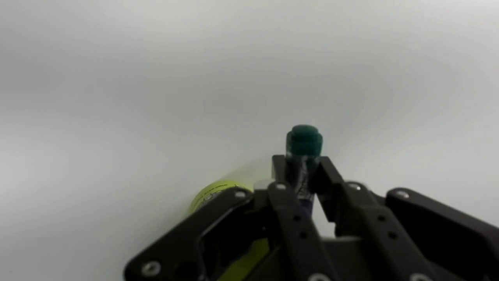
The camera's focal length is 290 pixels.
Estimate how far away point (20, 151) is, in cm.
26.5
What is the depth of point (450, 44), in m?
0.389
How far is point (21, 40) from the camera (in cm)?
25.1
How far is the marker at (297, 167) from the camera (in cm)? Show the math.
Real size ≈ 1.6 cm
Edges: (286, 166), (316, 171)
Size in the image = √((316 − 286)² + (171 − 166)²) = 30 px
Distance = focal length × real size ÷ size in the image = 290 × 1.6 ÷ 30 = 15.5 cm
